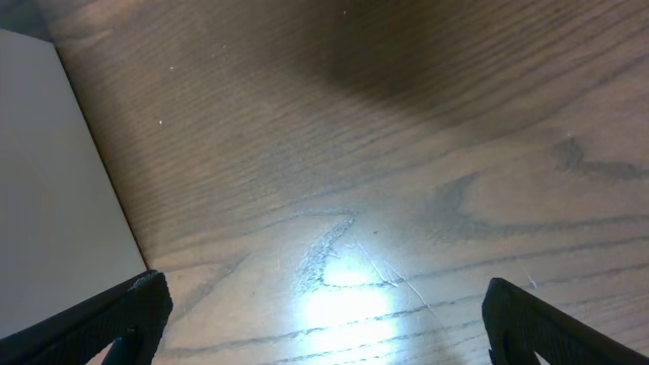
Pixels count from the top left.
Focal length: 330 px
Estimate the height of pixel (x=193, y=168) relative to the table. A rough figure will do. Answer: about 0 centimeters
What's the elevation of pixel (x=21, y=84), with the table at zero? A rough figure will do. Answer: about 4 centimeters
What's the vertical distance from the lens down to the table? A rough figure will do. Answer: about 21 centimeters
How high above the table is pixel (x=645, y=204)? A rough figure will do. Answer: about 0 centimeters
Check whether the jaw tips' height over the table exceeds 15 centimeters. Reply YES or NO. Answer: NO
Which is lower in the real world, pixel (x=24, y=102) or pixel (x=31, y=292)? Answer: pixel (x=24, y=102)
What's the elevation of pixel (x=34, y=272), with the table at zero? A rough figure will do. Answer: about 8 centimeters
